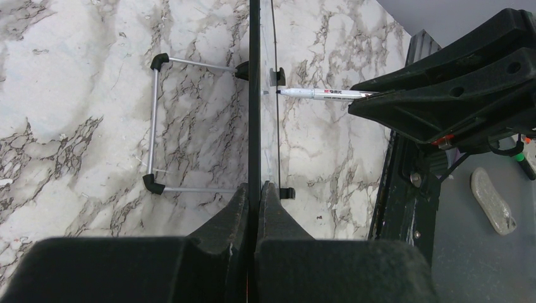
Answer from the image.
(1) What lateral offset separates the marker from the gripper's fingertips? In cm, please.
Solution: right 5.9
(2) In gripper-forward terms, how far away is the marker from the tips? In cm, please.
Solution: 10.9
